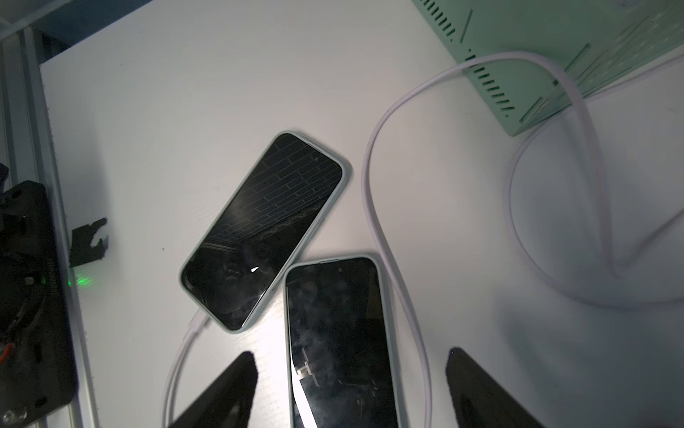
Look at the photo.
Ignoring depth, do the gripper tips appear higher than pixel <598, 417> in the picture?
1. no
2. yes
2.
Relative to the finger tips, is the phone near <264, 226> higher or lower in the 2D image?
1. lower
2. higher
2.
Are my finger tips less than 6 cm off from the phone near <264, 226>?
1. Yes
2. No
2.
